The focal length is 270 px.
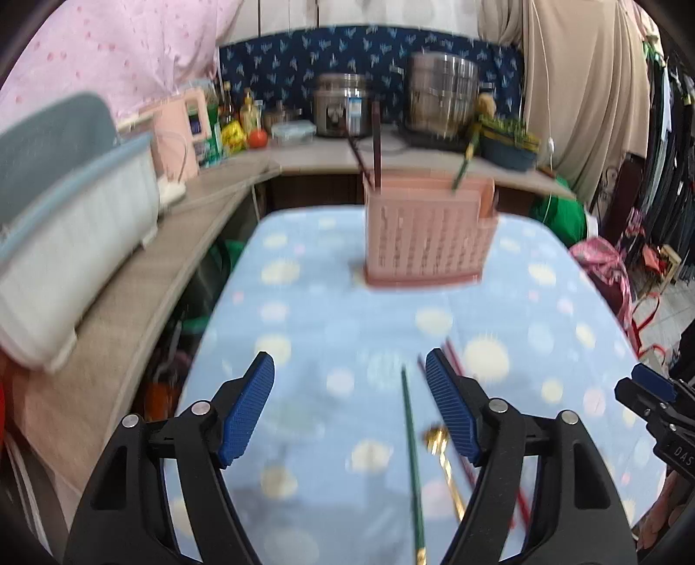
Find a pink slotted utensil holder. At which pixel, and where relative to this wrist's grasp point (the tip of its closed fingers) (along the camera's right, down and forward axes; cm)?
(428, 235), offset (10.0, -9.3, 19.0)

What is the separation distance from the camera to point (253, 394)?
0.288 feet

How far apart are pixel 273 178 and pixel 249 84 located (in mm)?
660

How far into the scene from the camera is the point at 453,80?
0.649 metres

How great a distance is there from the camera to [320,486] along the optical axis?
191 mm

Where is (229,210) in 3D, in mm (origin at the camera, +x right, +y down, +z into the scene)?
(-220, -133, 448)

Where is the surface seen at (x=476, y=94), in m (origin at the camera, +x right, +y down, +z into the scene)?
(0.462, -0.676, 0.706)

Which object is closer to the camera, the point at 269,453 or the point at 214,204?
the point at 269,453

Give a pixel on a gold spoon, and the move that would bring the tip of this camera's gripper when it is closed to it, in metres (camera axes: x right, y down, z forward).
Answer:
[443, 456], offset (0.093, 0.134, 0.076)

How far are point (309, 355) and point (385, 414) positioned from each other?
110mm

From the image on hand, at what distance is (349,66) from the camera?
90.0 centimetres

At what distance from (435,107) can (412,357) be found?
839 millimetres

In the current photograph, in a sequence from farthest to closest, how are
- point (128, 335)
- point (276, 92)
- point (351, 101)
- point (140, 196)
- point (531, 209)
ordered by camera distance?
point (276, 92) > point (531, 209) > point (351, 101) > point (140, 196) > point (128, 335)

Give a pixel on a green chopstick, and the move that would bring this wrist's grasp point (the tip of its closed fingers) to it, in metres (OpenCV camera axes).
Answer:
(413, 456), offset (0.062, 0.131, 0.079)

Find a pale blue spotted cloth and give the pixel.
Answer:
(330,313)

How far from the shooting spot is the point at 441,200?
0.934 feet

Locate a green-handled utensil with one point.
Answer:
[467, 157]

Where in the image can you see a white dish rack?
[74, 244]

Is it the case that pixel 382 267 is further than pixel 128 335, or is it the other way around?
pixel 382 267

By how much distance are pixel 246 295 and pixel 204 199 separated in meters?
0.263

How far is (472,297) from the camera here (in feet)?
1.179

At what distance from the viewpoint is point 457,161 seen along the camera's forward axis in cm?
76.5

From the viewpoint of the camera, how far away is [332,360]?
0.968 ft
